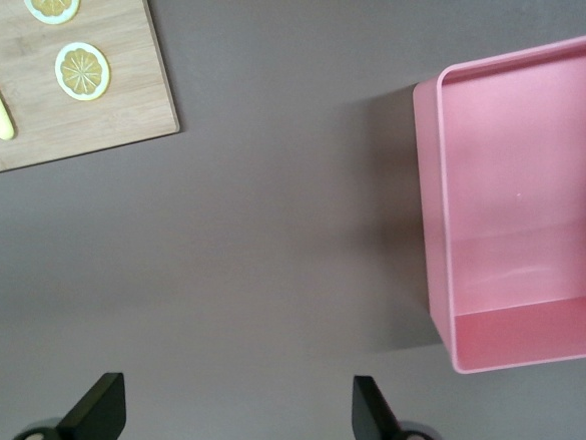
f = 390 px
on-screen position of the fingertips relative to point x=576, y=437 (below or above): above
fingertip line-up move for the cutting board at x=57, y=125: 22.8 cm left; 16.0 cm up
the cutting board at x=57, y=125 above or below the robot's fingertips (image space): above
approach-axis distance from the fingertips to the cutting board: 30.1 cm
